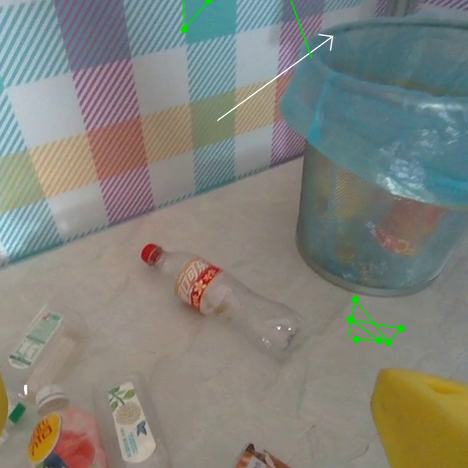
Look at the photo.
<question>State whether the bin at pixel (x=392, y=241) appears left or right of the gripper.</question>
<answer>right</answer>
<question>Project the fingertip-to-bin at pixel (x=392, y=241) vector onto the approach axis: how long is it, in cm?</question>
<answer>35.0 cm</answer>
